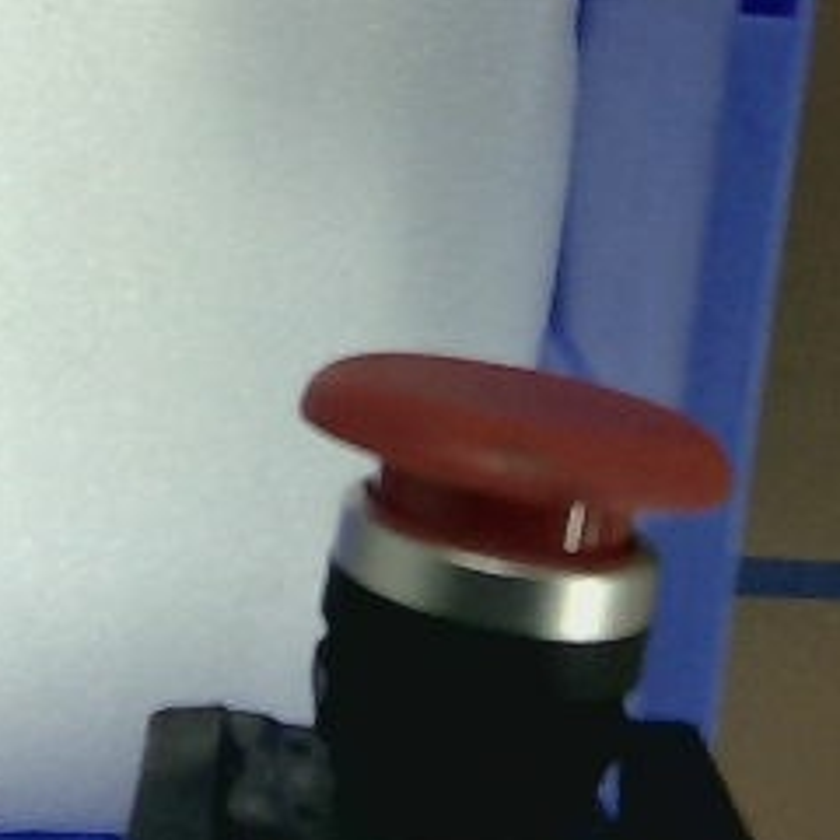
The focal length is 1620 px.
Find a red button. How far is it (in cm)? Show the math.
Location: (509, 463)
Edges: (306, 414), (708, 509)
Span in the image = √((708 − 306)² + (509 − 414)²) = 413 px
True span ≈ 3.9 cm
Distance from the camera = focal length × true span ÷ span in the image = 1620 × 3.9 ÷ 413 = 15.3 cm
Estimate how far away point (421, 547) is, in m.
0.14
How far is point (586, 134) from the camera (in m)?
0.32
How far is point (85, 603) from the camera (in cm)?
35.2
